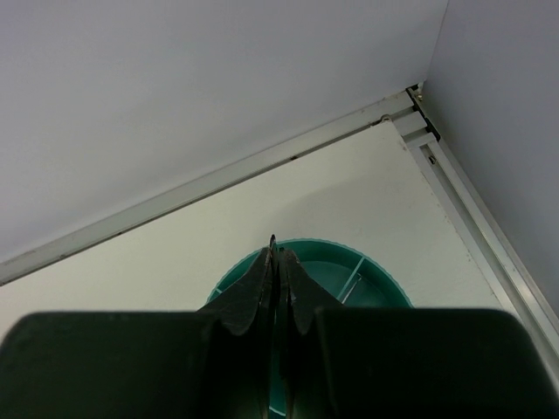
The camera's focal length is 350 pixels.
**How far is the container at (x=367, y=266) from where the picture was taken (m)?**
Close to 0.242 m.

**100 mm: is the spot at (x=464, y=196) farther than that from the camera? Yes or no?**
yes

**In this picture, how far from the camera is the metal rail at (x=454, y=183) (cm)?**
I'd say 34.3 cm.

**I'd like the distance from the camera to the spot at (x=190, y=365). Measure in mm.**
Looks like 31 mm.

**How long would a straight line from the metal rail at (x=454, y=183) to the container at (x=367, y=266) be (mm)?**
Looks like 167 mm.

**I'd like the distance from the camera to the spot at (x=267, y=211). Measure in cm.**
It's 35.1 cm away.

